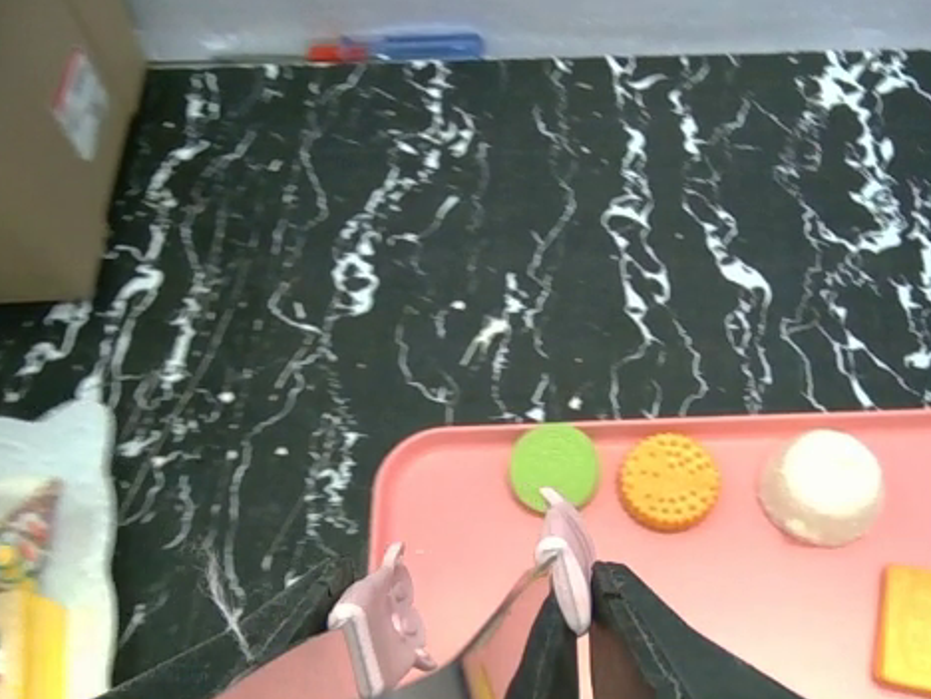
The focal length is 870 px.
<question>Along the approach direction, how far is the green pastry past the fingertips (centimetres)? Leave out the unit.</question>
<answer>19.1</answer>
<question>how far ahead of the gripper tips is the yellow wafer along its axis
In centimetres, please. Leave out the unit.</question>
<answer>10.7</answer>
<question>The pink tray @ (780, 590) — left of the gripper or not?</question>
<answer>no</answer>
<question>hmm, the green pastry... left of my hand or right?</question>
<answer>right</answer>
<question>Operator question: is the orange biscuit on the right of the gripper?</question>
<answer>yes</answer>
